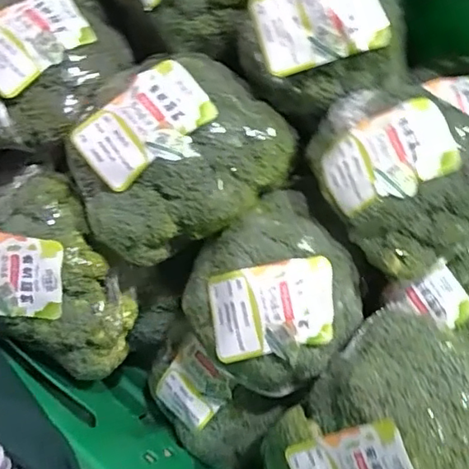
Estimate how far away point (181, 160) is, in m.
0.305
